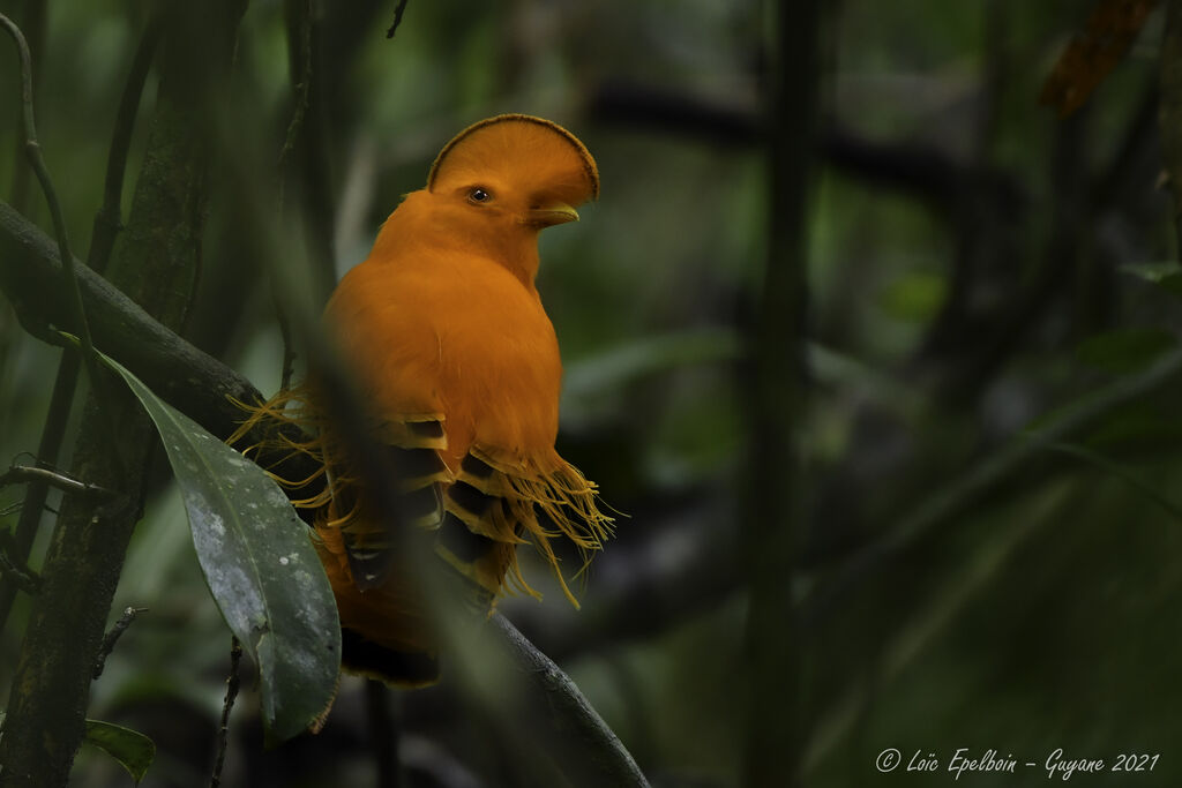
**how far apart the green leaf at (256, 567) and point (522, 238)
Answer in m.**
Somewhere around 0.232 m.

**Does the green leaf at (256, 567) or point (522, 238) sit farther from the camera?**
Point (522, 238) is more distant.

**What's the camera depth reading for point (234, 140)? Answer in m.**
Estimated at 0.578 m.

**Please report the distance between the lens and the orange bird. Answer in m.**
It's 0.843 m away.

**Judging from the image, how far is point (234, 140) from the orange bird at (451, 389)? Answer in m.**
My estimate is 0.280 m.

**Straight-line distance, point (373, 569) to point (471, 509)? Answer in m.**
It's about 0.057 m.

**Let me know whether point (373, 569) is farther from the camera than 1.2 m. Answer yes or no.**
No

